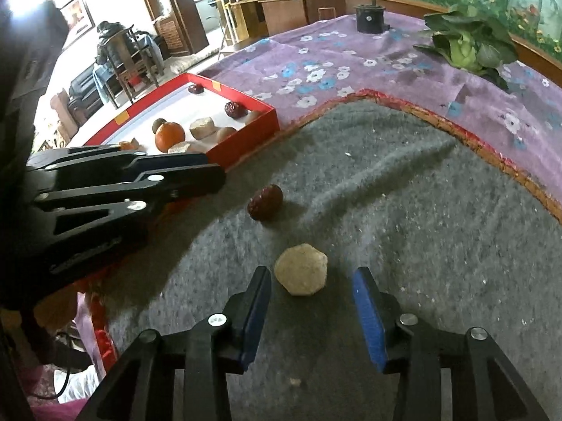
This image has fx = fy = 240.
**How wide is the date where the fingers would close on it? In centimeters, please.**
2.0 centimetres.

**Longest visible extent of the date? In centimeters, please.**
2.8 centimetres.

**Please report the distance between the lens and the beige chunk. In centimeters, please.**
13.3 centimetres.

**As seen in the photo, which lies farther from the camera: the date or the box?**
The box.

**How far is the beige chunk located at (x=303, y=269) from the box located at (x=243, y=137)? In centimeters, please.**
12.7 centimetres.

